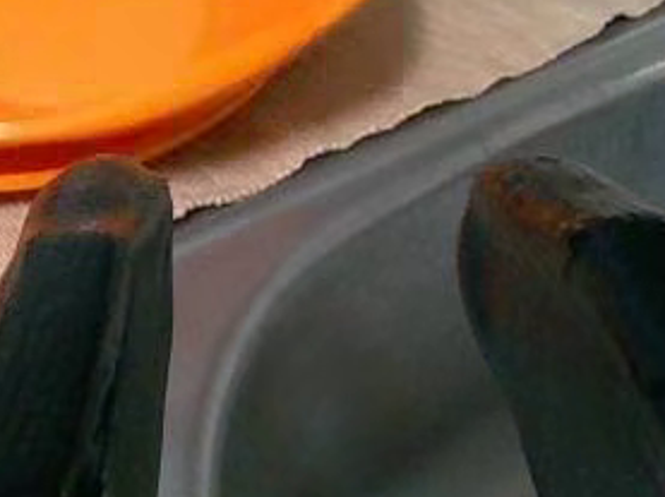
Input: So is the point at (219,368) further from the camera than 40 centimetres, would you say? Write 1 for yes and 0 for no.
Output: 0
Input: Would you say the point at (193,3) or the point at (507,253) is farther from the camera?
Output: The point at (193,3).
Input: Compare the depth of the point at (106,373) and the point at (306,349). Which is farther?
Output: The point at (306,349).
